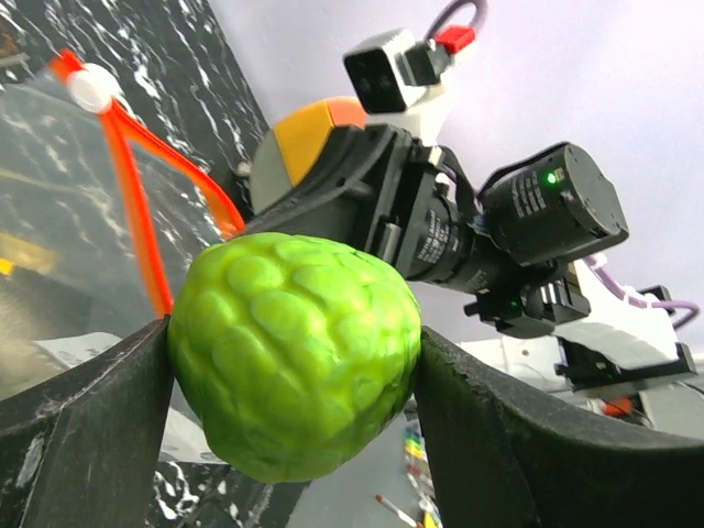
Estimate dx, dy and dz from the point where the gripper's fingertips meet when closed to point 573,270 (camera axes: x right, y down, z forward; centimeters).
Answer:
(18.8, -1.5, 23.7)

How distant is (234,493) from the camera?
1.699 feet

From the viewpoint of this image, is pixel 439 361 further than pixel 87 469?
Yes

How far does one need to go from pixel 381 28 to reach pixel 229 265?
0.710 metres

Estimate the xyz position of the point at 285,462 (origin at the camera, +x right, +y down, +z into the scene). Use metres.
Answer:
(-0.016, 0.048, 0.113)

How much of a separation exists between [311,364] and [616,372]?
505 mm

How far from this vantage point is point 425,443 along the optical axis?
129 mm

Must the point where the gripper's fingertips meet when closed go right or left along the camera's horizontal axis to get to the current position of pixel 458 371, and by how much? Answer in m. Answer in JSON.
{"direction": "right", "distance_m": 0.041}

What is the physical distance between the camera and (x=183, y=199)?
56.3 centimetres

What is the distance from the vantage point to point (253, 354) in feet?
0.349

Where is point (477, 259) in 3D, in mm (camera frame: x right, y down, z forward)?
(79, -3, 312)

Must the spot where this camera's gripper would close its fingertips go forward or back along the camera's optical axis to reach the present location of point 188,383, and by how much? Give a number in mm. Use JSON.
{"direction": "back", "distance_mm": 32}

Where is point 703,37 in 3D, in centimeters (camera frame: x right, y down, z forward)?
(43.5, -28.2, 64.2)

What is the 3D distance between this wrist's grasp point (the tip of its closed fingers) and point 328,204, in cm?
11.8

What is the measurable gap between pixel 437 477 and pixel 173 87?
2.025 ft

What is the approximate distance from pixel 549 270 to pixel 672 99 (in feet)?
1.681

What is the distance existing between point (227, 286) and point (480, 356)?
0.529 meters

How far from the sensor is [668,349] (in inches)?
18.61

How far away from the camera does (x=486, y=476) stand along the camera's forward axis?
3.45 inches

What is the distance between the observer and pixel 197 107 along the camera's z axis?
2.087 ft

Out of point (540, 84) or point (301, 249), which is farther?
point (540, 84)

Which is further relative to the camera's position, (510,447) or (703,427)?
(703,427)

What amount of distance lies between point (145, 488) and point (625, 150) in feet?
2.553

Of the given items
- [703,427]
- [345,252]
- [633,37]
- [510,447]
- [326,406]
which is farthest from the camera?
[703,427]

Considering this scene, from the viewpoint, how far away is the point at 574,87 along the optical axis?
2.294 feet

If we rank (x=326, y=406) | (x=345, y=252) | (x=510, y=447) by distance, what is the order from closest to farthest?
(x=510, y=447) → (x=326, y=406) → (x=345, y=252)

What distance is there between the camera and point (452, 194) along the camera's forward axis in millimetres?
319
